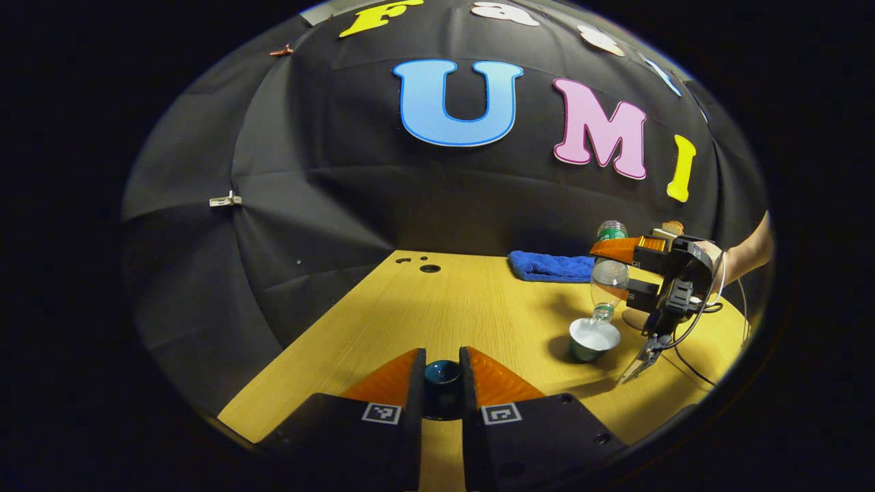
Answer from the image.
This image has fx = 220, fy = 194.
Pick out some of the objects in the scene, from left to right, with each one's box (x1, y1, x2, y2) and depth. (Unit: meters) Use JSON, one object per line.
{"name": "blue letter U", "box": [393, 59, 523, 146], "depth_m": 0.458}
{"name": "blue towel", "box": [509, 251, 595, 283], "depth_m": 0.551}

